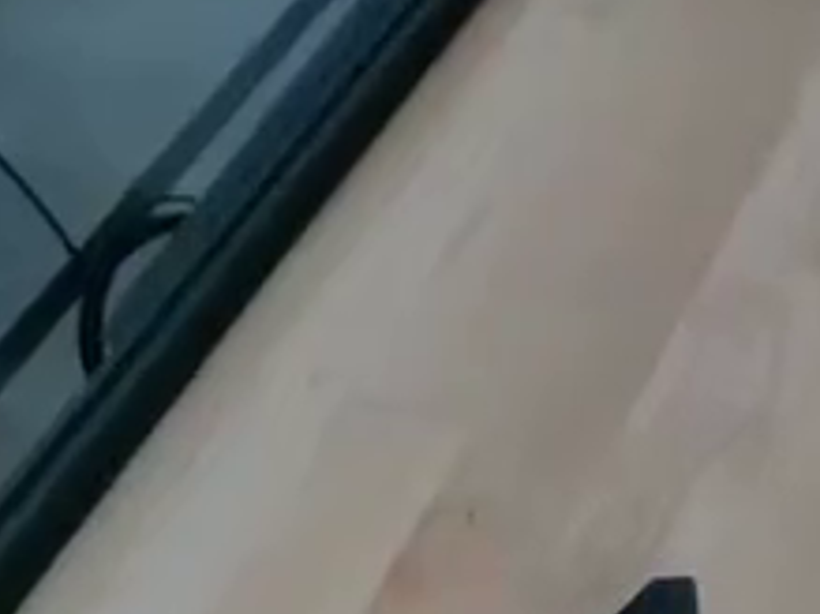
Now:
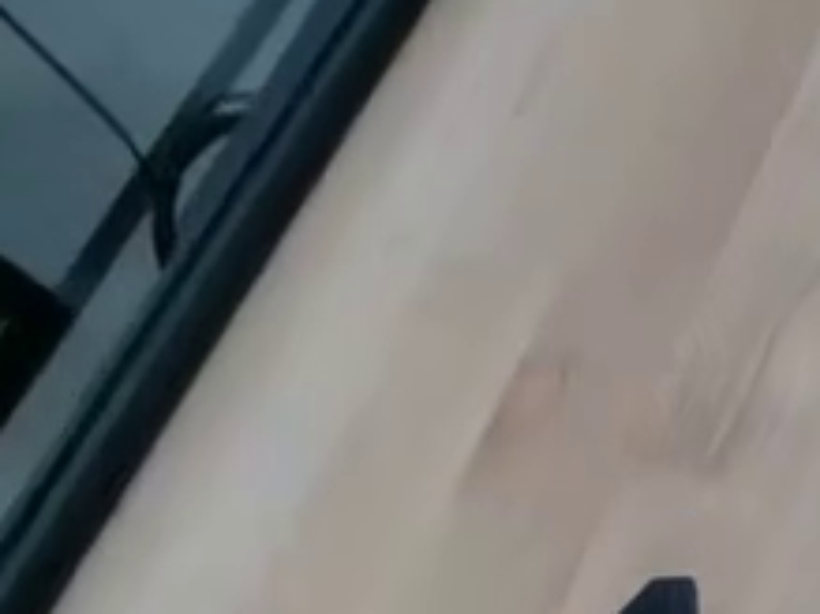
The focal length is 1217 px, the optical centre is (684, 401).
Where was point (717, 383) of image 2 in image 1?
[619, 537]
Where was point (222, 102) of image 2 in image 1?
[163, 203]
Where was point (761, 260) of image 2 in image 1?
[670, 419]
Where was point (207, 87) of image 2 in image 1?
[148, 187]
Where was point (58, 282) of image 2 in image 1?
out of view
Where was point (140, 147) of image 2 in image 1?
[73, 241]
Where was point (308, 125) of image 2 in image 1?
[243, 255]
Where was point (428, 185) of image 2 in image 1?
[355, 322]
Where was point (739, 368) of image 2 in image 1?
[641, 524]
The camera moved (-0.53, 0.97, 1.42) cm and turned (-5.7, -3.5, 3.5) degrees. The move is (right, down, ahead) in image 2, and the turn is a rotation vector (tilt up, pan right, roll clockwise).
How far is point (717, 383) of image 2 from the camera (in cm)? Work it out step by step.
Same point in image 1: (619, 537)
Lens distortion: small
Without the rotation = (619, 537) rotated by (5.7, 3.5, -3.5) degrees = (698, 417)
Disparity in y = 417 − 383 = 34 px
Pixels from centre = 417 − 401 = 16 px
Depth = (focal length × move down − pixels from centre × move ahead) ÷ disparity = (1217 × 0.97 − 16 × 1.42) ÷ 34 = (1180.49 − 22.72) ÷ 34 = 1157.77 ÷ 34 = 34.1 cm
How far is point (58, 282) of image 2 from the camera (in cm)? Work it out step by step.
Same point in image 1: out of view, so can't triangulate
Estimated depth ≈ 173.7 cm
